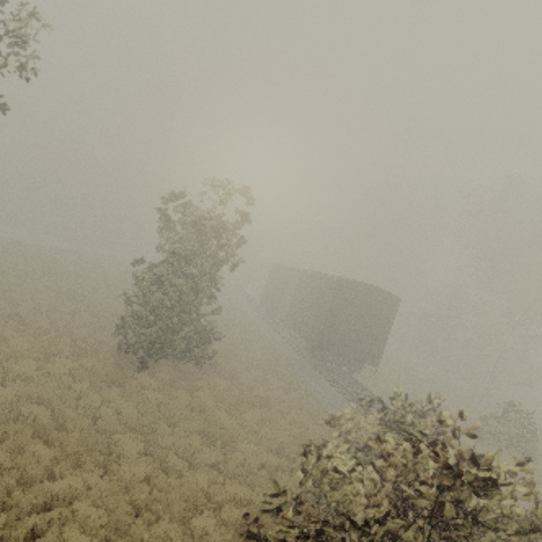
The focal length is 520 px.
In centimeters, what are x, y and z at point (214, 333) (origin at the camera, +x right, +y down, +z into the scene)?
(-237, 259, 2083)

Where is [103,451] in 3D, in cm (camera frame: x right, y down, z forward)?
(-362, 391, 1072)

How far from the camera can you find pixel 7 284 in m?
23.9

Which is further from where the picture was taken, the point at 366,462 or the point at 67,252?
the point at 67,252

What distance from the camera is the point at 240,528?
945 centimetres

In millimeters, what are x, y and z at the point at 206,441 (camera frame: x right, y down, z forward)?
(-1726, 4456, 13276)

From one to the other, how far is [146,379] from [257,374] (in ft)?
26.2

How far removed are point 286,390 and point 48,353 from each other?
1010 cm

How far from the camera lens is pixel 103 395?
13918mm

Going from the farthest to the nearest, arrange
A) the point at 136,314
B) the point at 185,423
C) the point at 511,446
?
1. the point at 511,446
2. the point at 136,314
3. the point at 185,423

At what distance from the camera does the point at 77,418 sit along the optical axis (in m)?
10.9

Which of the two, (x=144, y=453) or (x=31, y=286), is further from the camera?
(x=31, y=286)

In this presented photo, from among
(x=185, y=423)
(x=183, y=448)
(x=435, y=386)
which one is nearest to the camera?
(x=183, y=448)

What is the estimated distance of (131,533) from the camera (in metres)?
8.16

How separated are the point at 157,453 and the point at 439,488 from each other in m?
7.11

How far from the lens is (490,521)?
6.63m

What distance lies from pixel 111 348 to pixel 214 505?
9356 millimetres

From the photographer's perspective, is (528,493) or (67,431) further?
(67,431)

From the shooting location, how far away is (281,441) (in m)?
15.7
